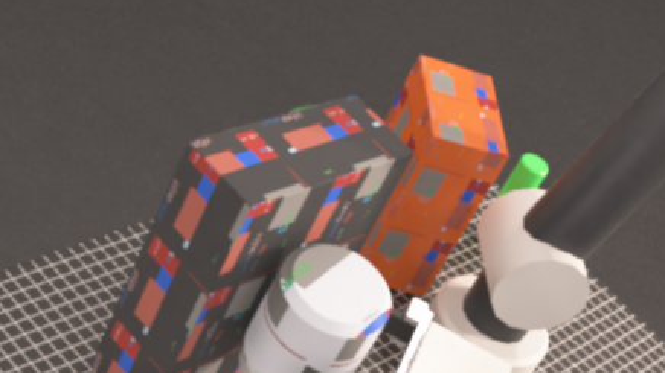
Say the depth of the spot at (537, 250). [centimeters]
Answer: Roughly 109.7 centimetres from the viewpoint.
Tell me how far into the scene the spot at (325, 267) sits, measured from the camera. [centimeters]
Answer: About 93.5 centimetres.
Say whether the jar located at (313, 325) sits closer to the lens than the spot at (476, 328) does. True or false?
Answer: True.
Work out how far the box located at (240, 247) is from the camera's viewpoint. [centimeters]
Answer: Around 91.1 centimetres.
